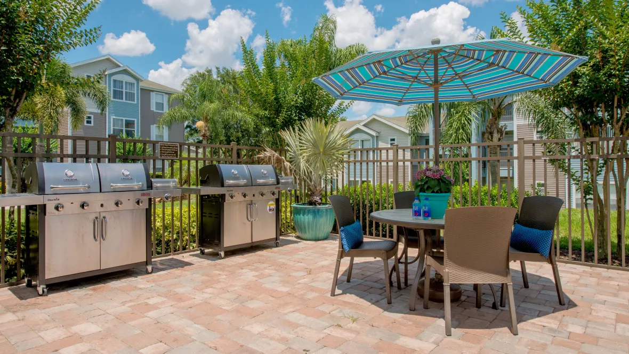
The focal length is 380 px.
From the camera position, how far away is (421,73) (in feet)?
15.6

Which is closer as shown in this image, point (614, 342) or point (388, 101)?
point (614, 342)

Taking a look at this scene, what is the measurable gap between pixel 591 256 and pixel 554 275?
2741 mm

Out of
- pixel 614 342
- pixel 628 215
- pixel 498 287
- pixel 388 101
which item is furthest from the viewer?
pixel 628 215

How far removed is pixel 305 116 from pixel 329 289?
5.14 meters

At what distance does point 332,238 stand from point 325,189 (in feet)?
3.07

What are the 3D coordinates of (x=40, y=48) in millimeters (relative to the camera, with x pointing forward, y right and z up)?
(4734, -3383, 1588)

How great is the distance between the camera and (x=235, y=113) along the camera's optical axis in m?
23.2

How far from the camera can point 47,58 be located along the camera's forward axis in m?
4.84

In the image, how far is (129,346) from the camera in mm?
2619

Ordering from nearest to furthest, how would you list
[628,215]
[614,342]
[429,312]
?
[614,342]
[429,312]
[628,215]

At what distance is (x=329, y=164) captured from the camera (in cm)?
687

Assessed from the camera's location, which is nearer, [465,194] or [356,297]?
[356,297]

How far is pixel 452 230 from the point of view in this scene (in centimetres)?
284

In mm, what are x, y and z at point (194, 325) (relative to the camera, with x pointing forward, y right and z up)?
(2996, -934, -1159)

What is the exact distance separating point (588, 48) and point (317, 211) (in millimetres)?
4492

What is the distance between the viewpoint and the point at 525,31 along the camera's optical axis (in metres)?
5.72

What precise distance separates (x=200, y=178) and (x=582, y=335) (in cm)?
461

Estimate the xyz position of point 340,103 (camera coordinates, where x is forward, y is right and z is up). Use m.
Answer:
(9.24, 0.64, 1.77)

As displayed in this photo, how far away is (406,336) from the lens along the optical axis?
2.77 meters

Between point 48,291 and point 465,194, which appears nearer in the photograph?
point 48,291

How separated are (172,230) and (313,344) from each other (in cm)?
343

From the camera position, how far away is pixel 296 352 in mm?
2535
